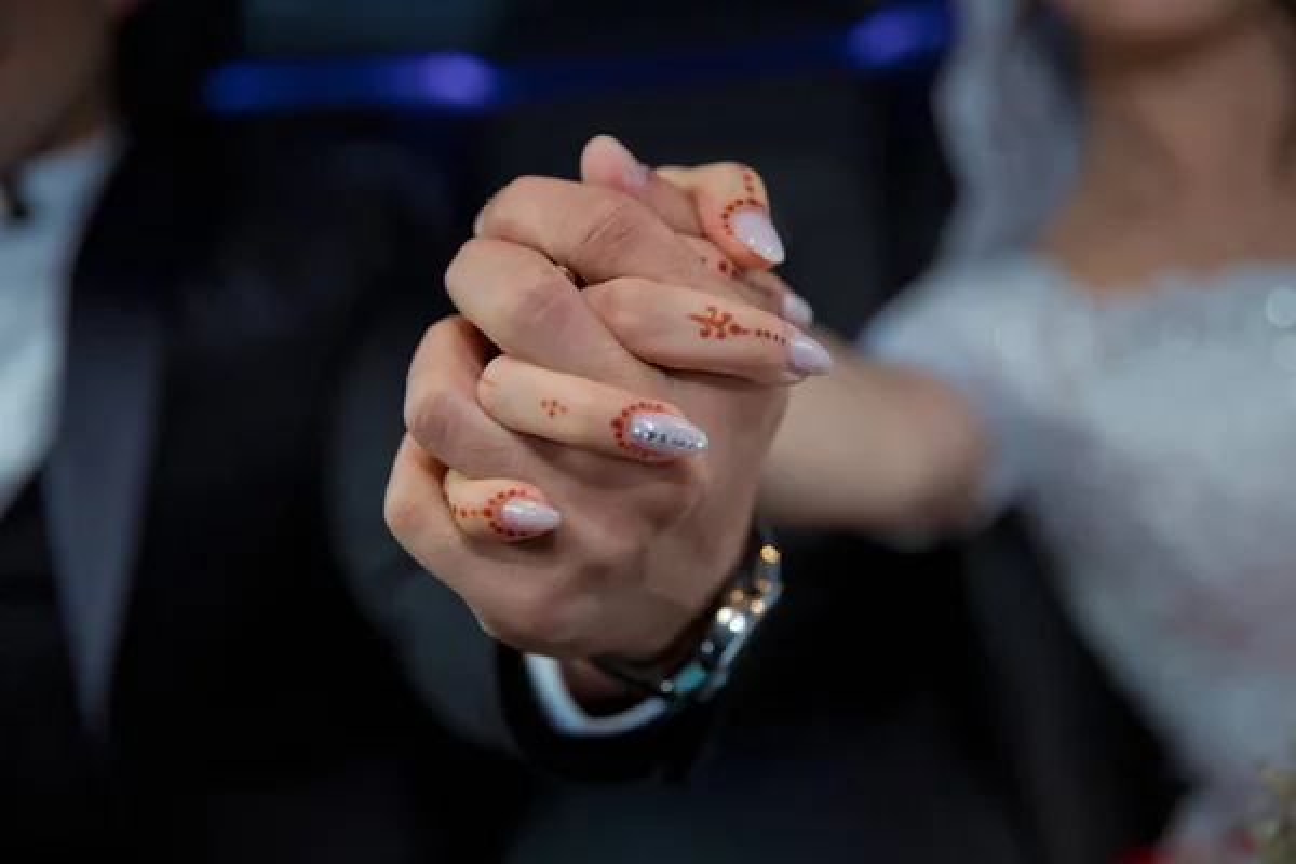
Ranking point column 1107, row 495 and the white shirt cuff by depth, the farther comes out as point column 1107, row 495.
Ranking point column 1132, row 675 and the wristwatch by depth, the farther comes out as point column 1132, row 675.
The z-distance from the camera to point column 916, row 122 is 82.2 cm.
From the viewpoint of this photo, point column 1135, row 392 is 74.5 cm away.
